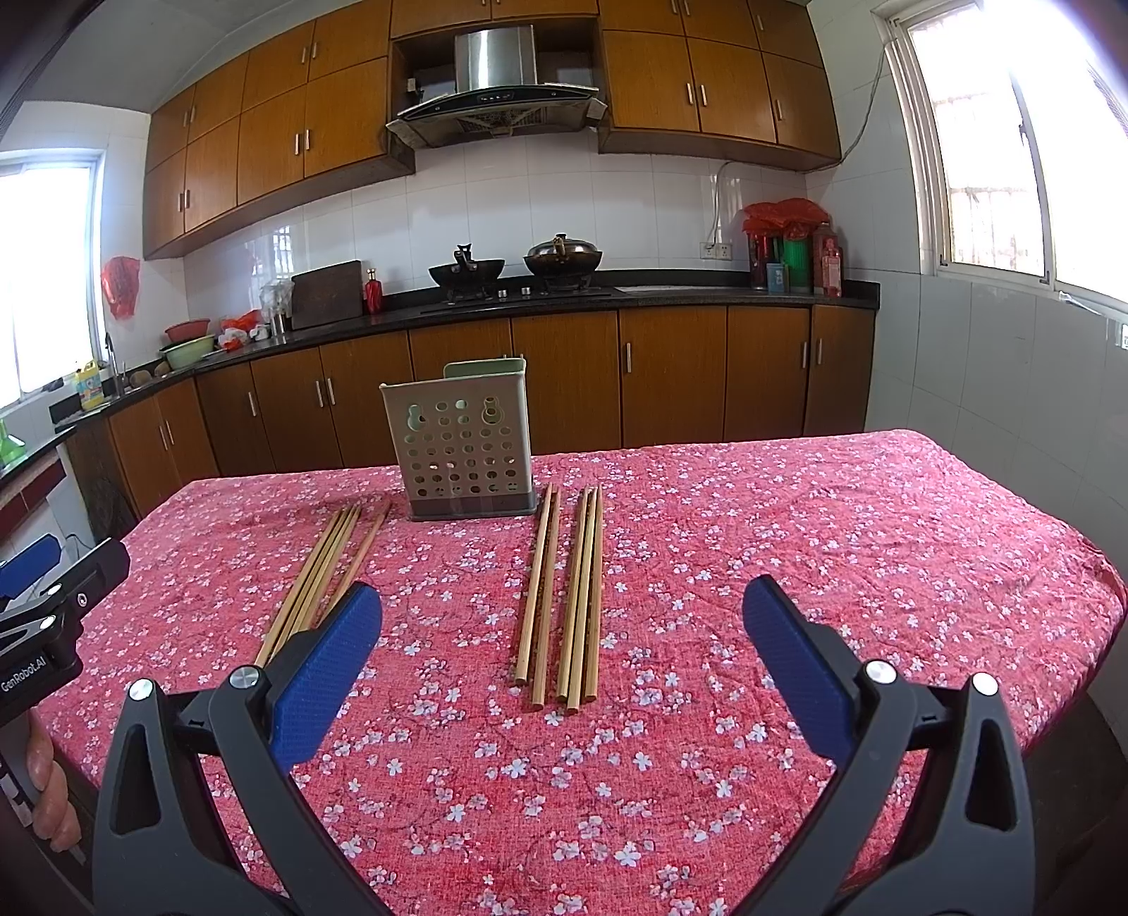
the grey perforated utensil holder width = 12.6 centimetres
the chopstick at (554, 523) vs the red floral cloth nearer camera = The red floral cloth
depth to the grey perforated utensil holder = 38.5 centimetres
